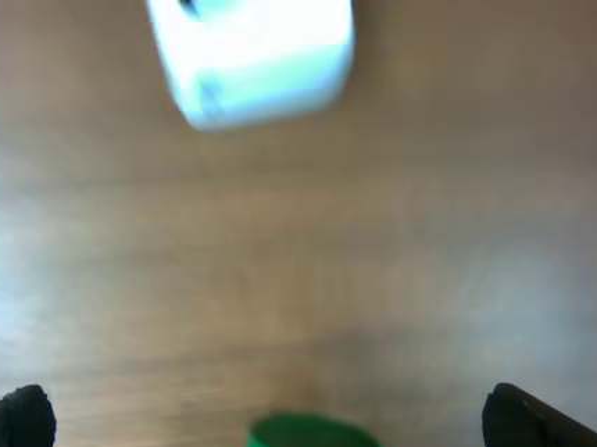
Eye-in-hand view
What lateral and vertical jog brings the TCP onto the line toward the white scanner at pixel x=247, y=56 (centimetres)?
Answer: left: 1.0 cm, up: 6.2 cm
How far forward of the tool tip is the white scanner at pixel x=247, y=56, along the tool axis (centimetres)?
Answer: about 14.8 cm
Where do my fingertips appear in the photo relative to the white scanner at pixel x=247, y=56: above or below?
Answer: below
